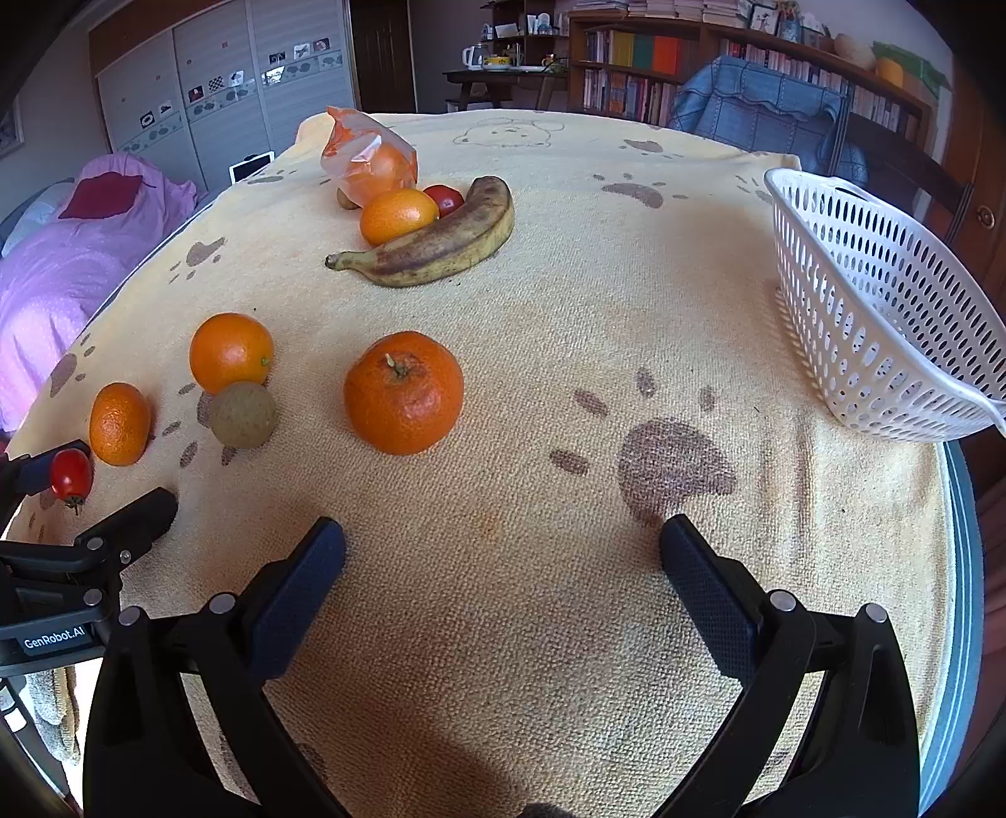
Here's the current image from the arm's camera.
- Which of the banana at 466,236 or the orange at 403,393 could a straight wire from the camera reach using the shorter length?
- the orange
- If a photographer sorted just the orange at 403,393 and the banana at 466,236 into near and far layers, would the banana at 466,236 go in the background or the foreground?
- the background
